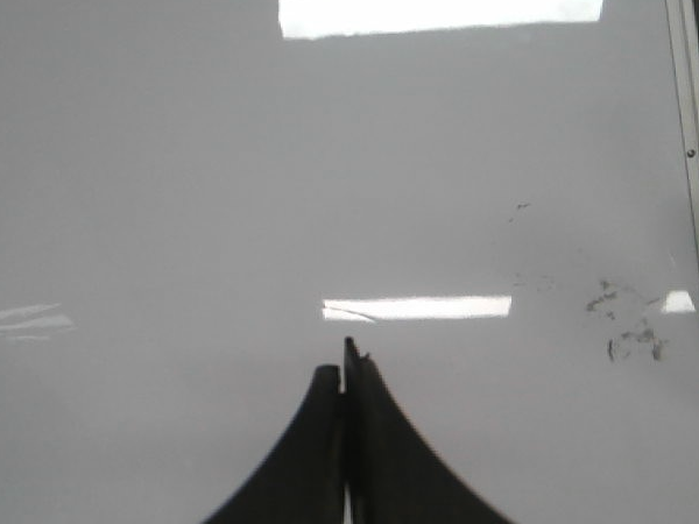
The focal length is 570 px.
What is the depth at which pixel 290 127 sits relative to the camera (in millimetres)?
422

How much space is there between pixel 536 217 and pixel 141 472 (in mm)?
332

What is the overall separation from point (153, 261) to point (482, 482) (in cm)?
27.8

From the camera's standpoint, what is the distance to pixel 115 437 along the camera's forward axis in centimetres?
40.9

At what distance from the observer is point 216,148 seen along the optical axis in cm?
42.3

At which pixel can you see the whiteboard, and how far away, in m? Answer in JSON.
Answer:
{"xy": [202, 160], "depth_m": 0.422}

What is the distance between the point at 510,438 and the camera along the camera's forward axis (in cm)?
39.4

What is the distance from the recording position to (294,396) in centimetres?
40.3

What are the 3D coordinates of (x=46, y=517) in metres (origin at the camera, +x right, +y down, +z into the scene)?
(-0.216, 0.182, 0.411)

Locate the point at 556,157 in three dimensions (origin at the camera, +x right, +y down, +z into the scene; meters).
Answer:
(0.148, -0.075, 0.410)

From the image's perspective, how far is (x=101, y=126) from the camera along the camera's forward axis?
42.8cm

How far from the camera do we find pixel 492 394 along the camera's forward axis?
1.303ft

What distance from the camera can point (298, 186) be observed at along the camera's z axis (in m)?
0.417

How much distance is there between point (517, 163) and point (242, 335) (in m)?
0.233

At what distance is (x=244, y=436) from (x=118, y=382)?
0.098m
